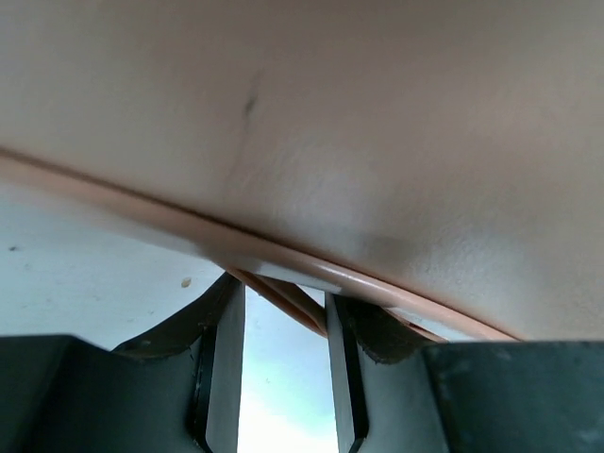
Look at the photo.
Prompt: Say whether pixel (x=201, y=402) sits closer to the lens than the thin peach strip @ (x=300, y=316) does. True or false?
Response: true

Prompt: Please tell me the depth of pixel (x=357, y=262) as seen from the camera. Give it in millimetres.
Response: 97 mm

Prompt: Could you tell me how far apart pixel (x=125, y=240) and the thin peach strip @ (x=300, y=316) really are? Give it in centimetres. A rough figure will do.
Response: 10 cm

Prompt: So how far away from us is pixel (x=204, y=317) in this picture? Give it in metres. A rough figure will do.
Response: 0.09 m

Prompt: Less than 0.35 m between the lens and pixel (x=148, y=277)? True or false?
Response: true

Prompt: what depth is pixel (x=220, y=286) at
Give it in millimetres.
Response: 116 mm

